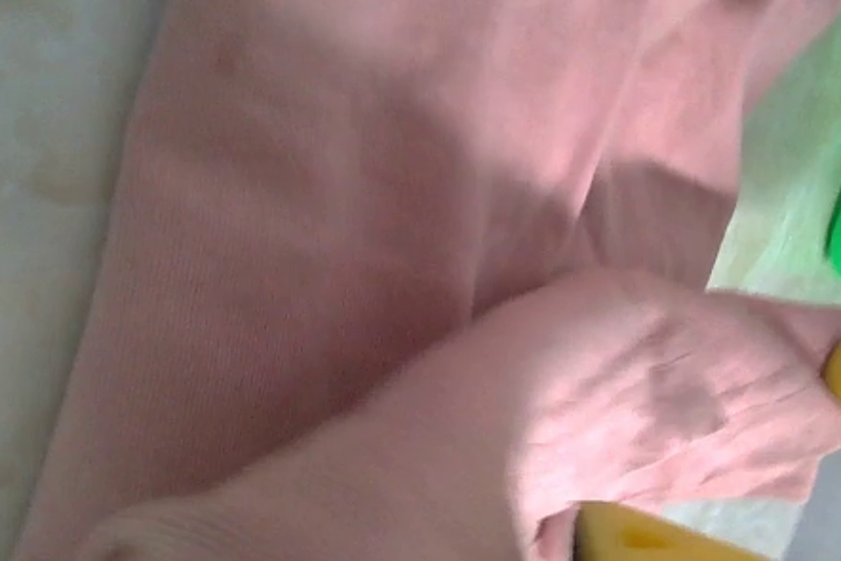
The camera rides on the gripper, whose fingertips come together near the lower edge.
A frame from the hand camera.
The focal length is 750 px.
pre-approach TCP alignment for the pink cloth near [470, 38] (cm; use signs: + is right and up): (-1, 5)
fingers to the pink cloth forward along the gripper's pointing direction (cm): 6
